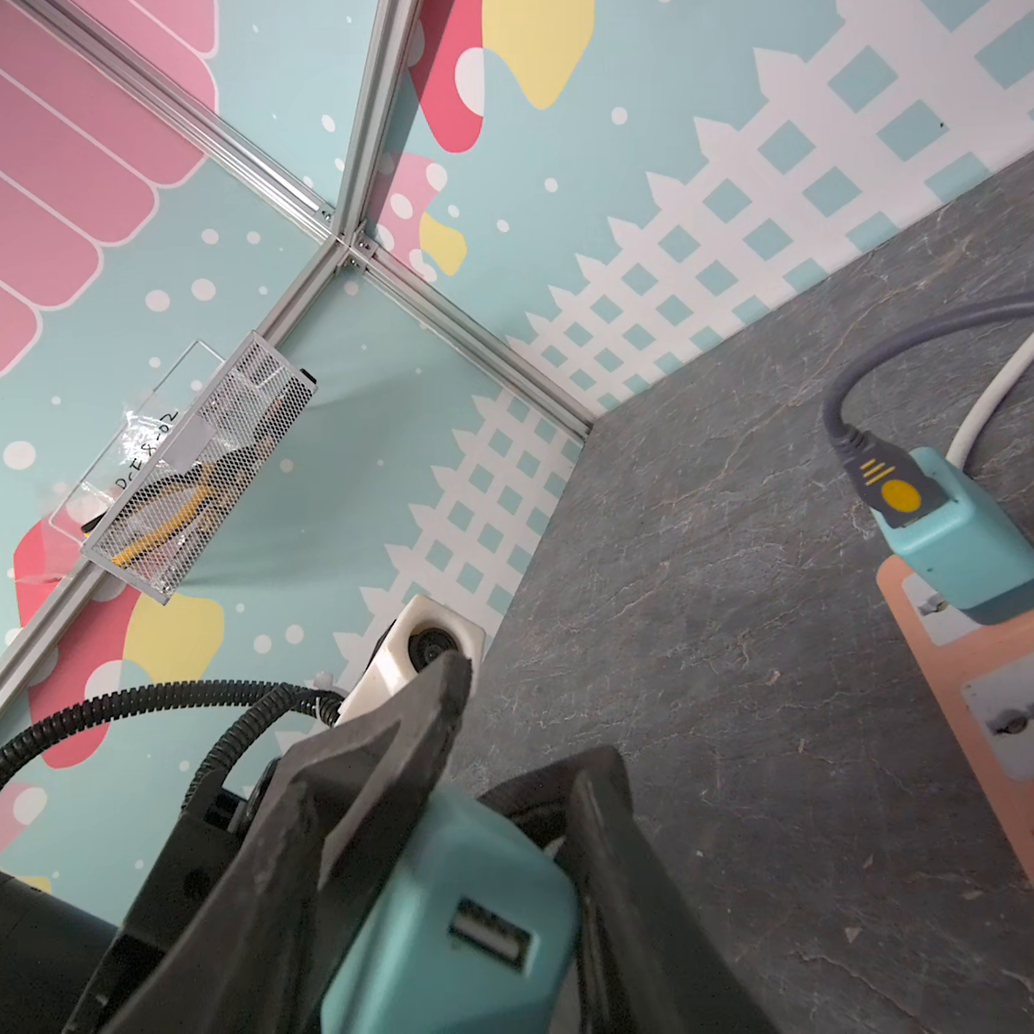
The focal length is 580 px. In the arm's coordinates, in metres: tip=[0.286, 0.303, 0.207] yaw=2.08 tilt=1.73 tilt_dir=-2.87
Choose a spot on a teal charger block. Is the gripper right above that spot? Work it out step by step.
Teal charger block: pixel (459, 924)
Going straight down, the gripper lands at: (435, 831)
Offset right in the image ≈ 0.000 m
Offset up in the image ≈ -0.015 m
Image right, in the arm's axes = (cos(yaw), sin(yaw)) = (cos(2.08), sin(2.08)) = (-0.487, 0.873)
Image up, in the arm's axes = (-sin(yaw), cos(yaw)) = (-0.873, -0.487)
Move = offset right · image right + offset up · image up = 0.000 · (-0.487, 0.873) + (-0.015) · (-0.873, -0.487) = (0.013, 0.007) m
Goal = tip + move = (0.286, 0.303) + (0.013, 0.007) = (0.299, 0.310) m
Distance to move = √(0.013² + 0.007²) = 0.015 m
Lined up (within 0.02 m)? 0.015 < 0.02, so yes
